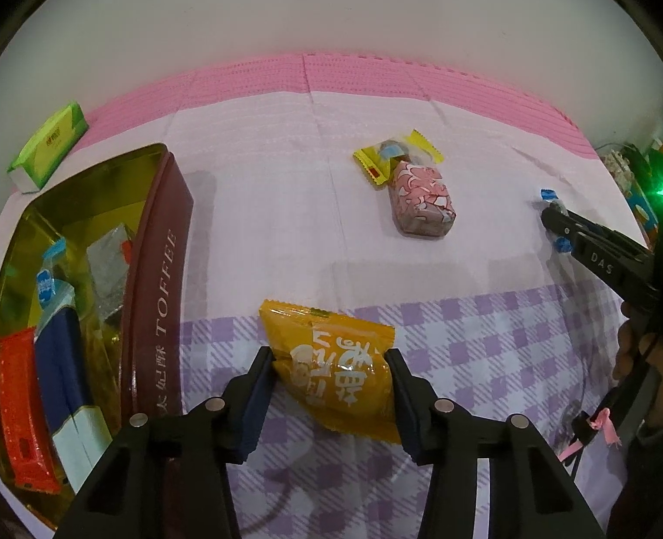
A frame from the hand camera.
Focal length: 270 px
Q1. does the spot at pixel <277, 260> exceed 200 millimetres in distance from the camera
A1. No

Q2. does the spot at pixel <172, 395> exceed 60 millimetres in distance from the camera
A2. Yes

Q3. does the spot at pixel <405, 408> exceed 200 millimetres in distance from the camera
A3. No

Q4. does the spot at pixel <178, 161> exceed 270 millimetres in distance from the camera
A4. No

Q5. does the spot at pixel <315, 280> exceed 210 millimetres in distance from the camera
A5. No

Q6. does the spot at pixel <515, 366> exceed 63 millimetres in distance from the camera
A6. Yes

